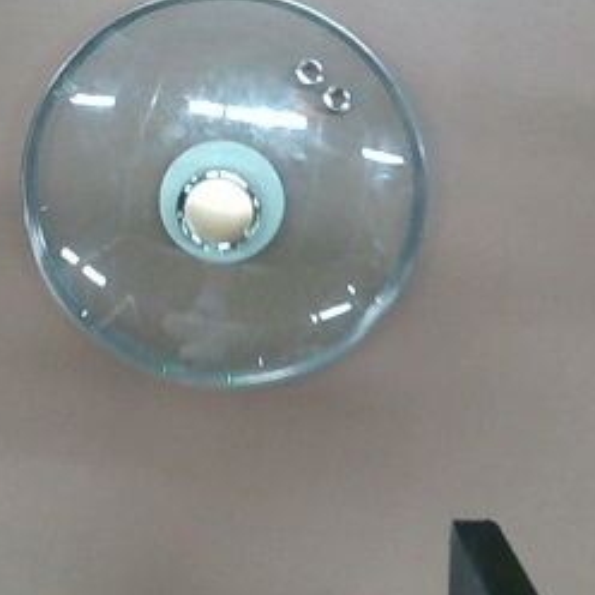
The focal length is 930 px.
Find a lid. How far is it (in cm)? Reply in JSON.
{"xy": [226, 173], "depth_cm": 50.8}
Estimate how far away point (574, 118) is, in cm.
54.2
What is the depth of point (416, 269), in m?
0.563
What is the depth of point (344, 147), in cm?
55.0
